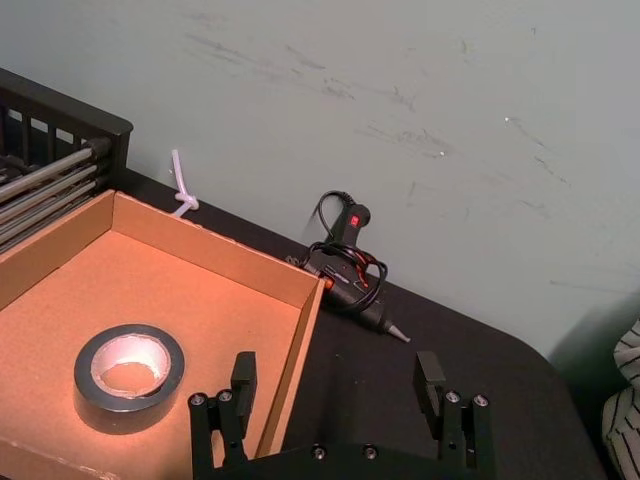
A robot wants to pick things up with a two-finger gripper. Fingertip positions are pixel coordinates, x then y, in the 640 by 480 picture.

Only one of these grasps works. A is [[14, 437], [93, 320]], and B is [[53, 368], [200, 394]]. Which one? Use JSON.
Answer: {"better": "B", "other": "slips"}

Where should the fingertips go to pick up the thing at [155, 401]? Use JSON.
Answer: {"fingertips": [[51, 383], [197, 384]]}

